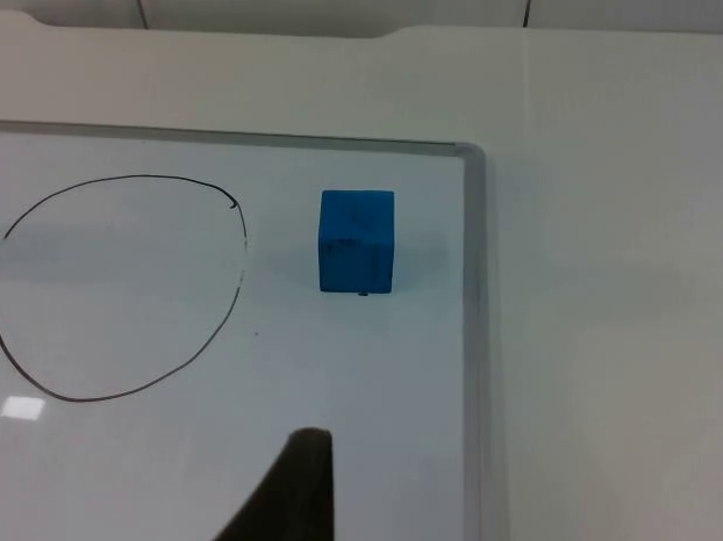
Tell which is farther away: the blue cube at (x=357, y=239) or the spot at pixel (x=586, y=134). spot at pixel (x=586, y=134)
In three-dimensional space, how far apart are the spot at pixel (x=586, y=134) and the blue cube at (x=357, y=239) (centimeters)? 26.4
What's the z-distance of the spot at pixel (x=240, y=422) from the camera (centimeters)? 41.8
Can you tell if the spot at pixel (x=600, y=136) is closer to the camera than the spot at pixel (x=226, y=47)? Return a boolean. True
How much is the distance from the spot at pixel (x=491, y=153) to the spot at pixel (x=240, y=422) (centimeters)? 30.9
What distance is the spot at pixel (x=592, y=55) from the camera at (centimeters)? 68.2
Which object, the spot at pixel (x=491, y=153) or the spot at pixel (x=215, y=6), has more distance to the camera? spot at pixel (x=215, y=6)
